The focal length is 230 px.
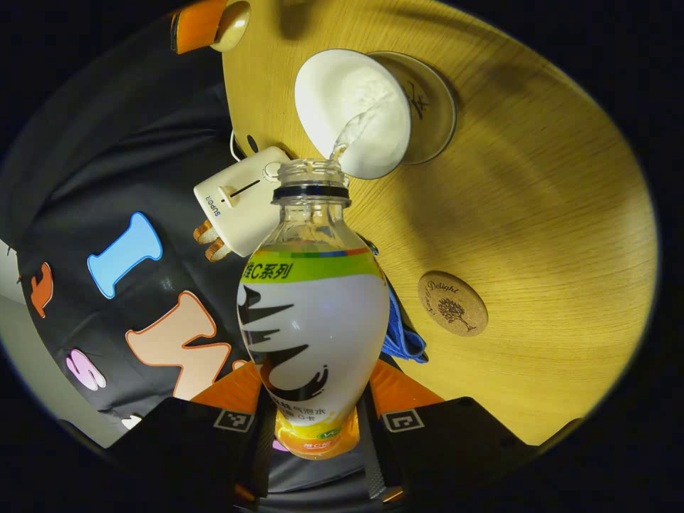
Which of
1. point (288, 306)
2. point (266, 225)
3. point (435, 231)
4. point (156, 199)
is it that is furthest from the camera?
point (156, 199)

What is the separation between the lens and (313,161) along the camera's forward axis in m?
0.091

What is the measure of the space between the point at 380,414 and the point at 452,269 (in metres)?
0.179

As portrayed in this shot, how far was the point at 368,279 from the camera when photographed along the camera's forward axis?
0.085m

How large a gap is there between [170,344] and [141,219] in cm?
40.6

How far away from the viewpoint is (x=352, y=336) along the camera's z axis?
78 mm

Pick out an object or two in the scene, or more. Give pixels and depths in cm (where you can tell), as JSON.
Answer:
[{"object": "coaster", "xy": [452, 303], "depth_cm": 23.5}, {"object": "bottle", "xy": [313, 320], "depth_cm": 7.4}, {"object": "worktop", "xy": [539, 214]}, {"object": "clear saucer", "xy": [436, 107]}, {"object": "cup", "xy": [354, 107]}]

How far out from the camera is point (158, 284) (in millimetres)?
456

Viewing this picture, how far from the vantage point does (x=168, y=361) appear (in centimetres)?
44.7

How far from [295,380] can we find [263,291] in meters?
0.042

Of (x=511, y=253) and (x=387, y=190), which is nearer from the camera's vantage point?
(x=511, y=253)

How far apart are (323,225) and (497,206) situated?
0.125 meters

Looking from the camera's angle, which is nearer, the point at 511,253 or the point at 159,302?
the point at 511,253

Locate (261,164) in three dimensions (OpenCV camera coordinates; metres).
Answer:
(-0.111, -0.150, 0.285)

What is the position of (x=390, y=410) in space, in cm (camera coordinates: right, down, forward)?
(2.3, 7.4, 7.5)

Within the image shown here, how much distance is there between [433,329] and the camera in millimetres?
316

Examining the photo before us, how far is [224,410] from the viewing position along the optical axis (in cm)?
6.3

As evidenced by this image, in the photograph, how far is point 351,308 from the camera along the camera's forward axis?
0.256ft
